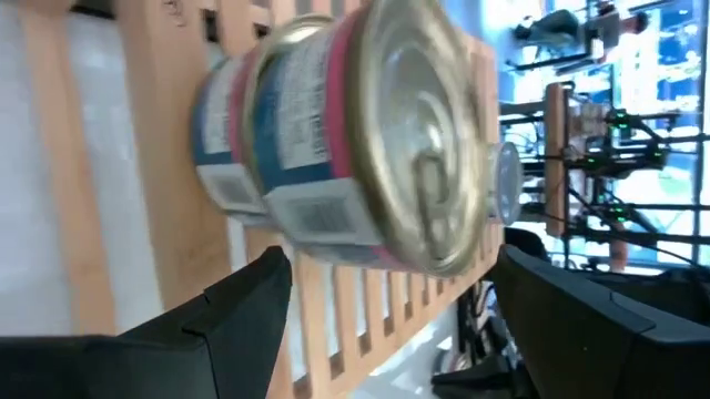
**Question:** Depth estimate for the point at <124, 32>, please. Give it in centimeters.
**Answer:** 12.5 centimeters or so.

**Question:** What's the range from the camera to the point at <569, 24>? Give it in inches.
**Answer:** About 131.7 inches.

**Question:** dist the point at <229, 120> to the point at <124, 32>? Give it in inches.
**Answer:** 2.1 inches

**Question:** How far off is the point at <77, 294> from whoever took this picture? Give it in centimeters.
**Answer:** Roughly 23.7 centimeters from the viewpoint.

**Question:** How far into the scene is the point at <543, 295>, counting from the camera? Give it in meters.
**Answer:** Close to 0.080 meters.

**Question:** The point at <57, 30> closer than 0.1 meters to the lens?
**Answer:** no

